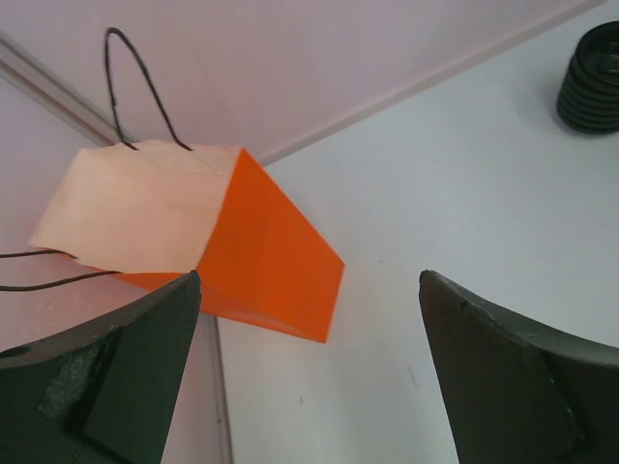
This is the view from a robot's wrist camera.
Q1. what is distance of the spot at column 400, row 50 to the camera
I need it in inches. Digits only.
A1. 21.6

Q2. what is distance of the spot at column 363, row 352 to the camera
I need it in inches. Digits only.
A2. 18.1

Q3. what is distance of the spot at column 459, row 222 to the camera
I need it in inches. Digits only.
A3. 18.8

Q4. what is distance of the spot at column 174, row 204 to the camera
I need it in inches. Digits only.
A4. 18.8

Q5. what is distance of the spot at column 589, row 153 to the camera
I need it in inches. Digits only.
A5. 17.8

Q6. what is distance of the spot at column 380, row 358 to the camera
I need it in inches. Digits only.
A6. 17.7

